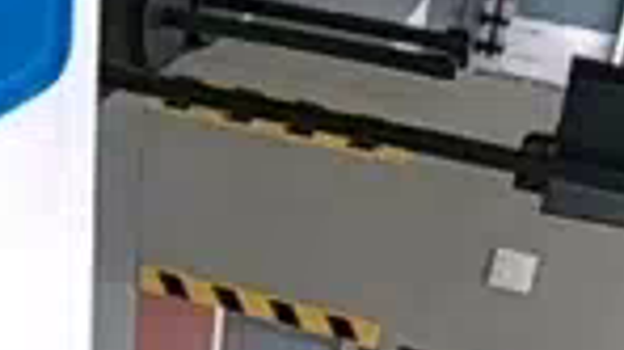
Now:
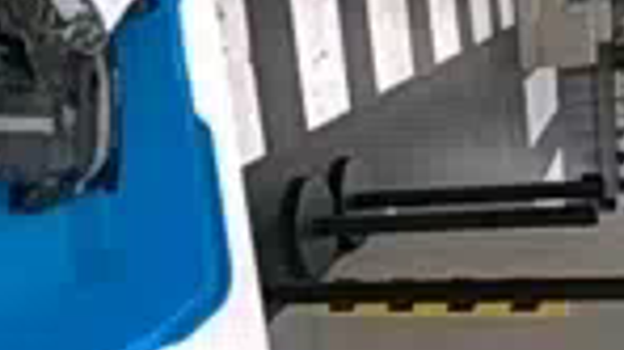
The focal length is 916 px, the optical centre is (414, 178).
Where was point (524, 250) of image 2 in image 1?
[374, 90]
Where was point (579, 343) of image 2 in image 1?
[407, 192]
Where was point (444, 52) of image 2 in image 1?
out of view
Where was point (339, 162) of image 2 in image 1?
out of view
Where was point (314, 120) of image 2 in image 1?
out of view
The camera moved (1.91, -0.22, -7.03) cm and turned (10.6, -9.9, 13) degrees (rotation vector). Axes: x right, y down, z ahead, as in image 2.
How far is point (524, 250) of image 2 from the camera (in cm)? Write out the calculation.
In image 1: (374, 90)
Lens distortion: small
With the camera's turn undone = (374, 90) rotated by (-10.6, 9.9, -13) degrees = (532, 252)
Disparity in x = 532 - 524 = 8 px, too small to triangulate
Depth ≈ 294.2 cm
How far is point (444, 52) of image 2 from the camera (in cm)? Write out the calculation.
In image 1: out of view, so can't triangulate
Depth ≈ 455.5 cm
